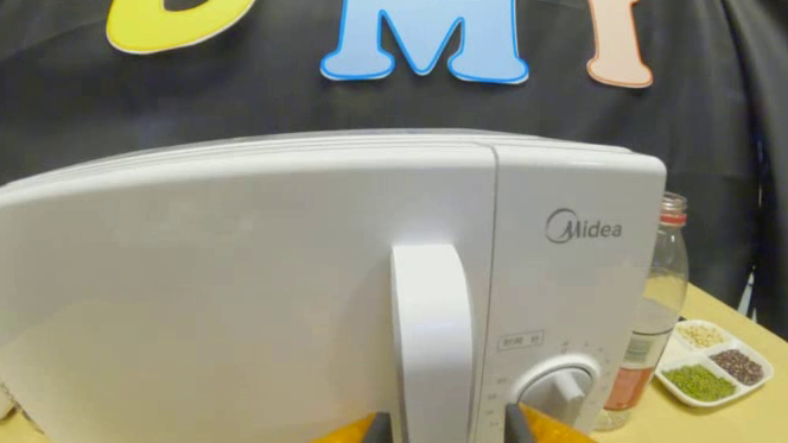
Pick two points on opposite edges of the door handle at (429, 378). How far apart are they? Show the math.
Physical span ~ 2.2 cm
Opposite edges: (399, 381), (473, 376)
Span in the image = sqrt((473 - 399)**2 + (381 - 376)**2) = 74 px
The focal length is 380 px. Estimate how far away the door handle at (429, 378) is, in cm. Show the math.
Distance = focal length * physical span / span in the image = 380 * 2.2 / 74 = 11.3 cm
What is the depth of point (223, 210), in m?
0.108
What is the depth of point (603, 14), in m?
0.615
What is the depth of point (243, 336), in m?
0.125
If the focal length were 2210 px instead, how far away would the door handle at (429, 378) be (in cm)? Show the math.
Distance = focal length * physical span / span in the image = 2210 * 2.2 / 74 = 65.7 cm
